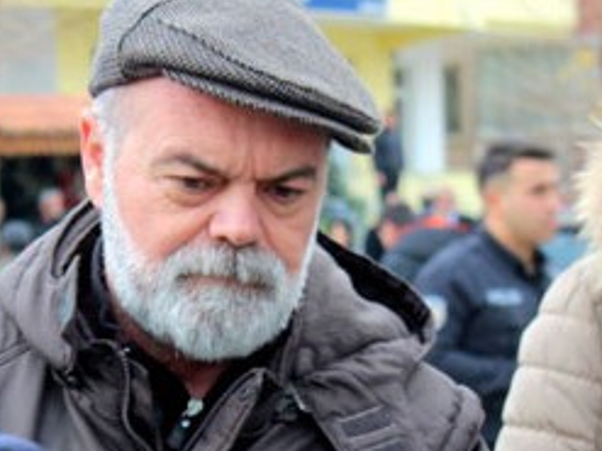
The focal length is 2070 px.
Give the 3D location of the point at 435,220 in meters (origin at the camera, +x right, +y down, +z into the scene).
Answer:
(0.70, -0.02, 11.09)

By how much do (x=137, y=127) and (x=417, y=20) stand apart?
28.0 meters

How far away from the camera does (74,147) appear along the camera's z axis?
26.0 m

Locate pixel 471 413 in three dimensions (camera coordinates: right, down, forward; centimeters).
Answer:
(23, 26, 286)

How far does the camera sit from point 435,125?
33.1m

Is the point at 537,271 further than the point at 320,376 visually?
Yes

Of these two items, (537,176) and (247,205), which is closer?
(247,205)

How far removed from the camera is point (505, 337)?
7.76 metres

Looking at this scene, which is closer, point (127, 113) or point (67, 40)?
point (127, 113)

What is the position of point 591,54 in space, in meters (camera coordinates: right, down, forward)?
(3.56, -2.10, 26.18)

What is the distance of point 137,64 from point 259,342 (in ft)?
1.32

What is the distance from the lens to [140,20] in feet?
9.12

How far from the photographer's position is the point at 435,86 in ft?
109

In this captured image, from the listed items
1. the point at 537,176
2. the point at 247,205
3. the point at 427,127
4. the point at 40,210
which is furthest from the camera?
the point at 427,127

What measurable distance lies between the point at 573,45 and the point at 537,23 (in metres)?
0.80

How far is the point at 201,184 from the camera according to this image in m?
2.74

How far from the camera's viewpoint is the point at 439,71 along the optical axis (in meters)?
33.4

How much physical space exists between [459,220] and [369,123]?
39.7 ft

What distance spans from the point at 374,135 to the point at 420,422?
0.39 m

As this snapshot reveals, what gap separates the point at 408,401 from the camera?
2806mm

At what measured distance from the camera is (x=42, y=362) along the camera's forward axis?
2.82 metres

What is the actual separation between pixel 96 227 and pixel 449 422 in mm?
585

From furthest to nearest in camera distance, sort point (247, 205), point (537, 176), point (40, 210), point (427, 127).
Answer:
1. point (427, 127)
2. point (40, 210)
3. point (537, 176)
4. point (247, 205)
